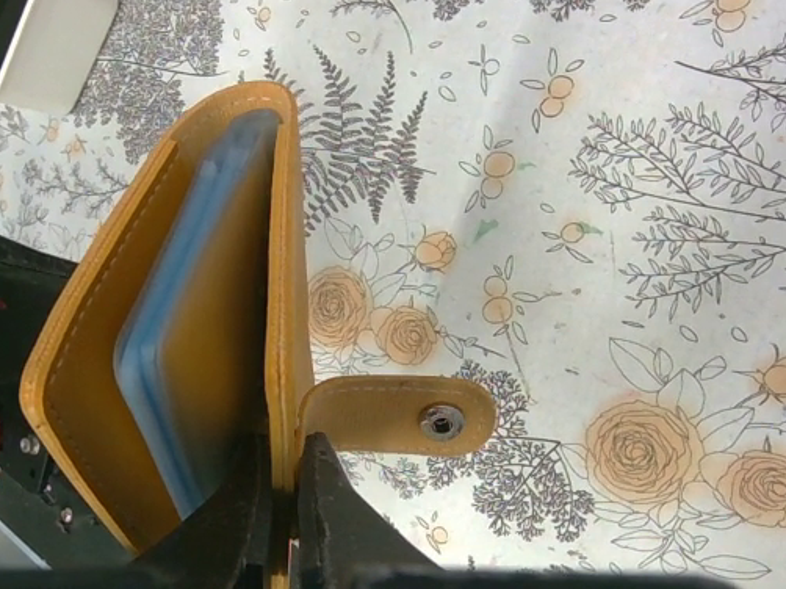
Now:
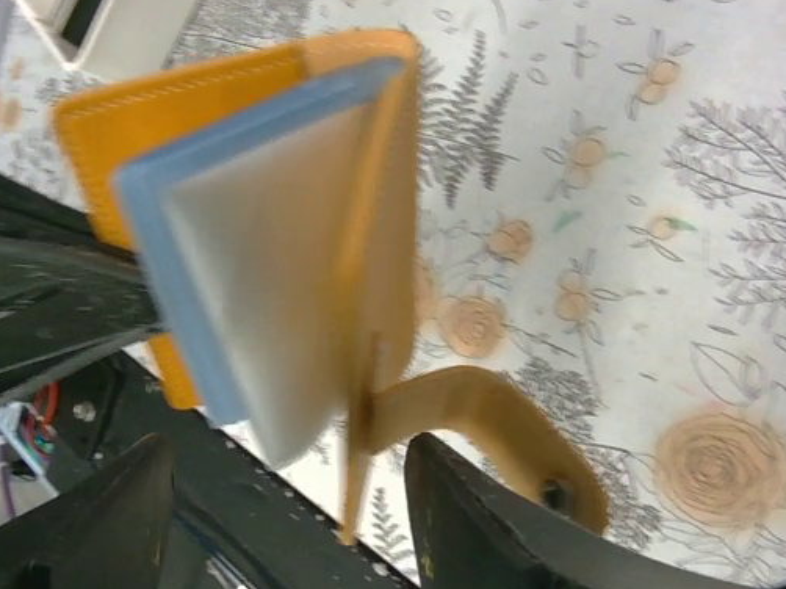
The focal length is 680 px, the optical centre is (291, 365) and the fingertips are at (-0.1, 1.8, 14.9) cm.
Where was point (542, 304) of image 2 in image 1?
[470, 310]
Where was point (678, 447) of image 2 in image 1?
[604, 434]
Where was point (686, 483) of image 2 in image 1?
[613, 467]
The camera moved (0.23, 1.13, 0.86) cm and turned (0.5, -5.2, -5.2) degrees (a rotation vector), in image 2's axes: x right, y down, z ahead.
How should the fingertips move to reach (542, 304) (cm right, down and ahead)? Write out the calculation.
Same point in image 1: (470, 310)
Lens distortion: small
Without the rotation = (470, 310) rotated by (-0.5, 5.2, 5.2) degrees = (542, 334)
Disparity in y = 334 − 304 = 30 px
Pixels from centre = 334 − 365 = -31 px
Depth = (focal length × move down − pixels from centre × move ahead) ÷ disparity = (680 × 1.13 − (-31) × 0.86) ÷ 30 = (768.4 − (-26.66)) ÷ 30 = 795.06 ÷ 30 = 26.5 cm
Right of the camera = (x − centre x) × depth ÷ focal length = (542 − 291) × 26.5 ÷ 680 = 9.8 cm
Down from the camera = (y − centre y) × depth ÷ focal length = (304 − 365) × 26.5 ÷ 680 = -2.4 cm
From the fingertips = (right, down, depth) − fingertips = (9.8, -2.4, 26.5) − (-0.1, 1.8, 14.9) = (9.9, -4.2, 11.6) cm
Would the fingertips close on that exact spot? no
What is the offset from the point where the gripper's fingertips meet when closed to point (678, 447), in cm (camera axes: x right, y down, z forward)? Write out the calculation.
Same point in image 1: (604, 434)
Lens distortion: small
Without the rotation = (604, 434) rotated by (-0.5, 5.2, 5.2) degrees = (674, 476)
Disparity in y = 476 − 447 = 29 px
Pixels from centre = 476 − 365 = 111 px
Depth = (focal length × move down − pixels from centre × move ahead) ÷ disparity = (680 × 1.13 − 111 × 0.86) ÷ 29 = (768.4 − 95.46) ÷ 29 = 672.94 ÷ 29 = 23.2 cm
Right of the camera ≈ 13.4 cm
Down from the camera ≈ 2.8 cm
From the fingertips = (right, down, depth) − fingertips = (13.4, 2.8, 23.2) − (-0.1, 1.8, 14.9) = (13.5, 1.0, 8.3) cm
Would the fingertips close on that exact spot? no
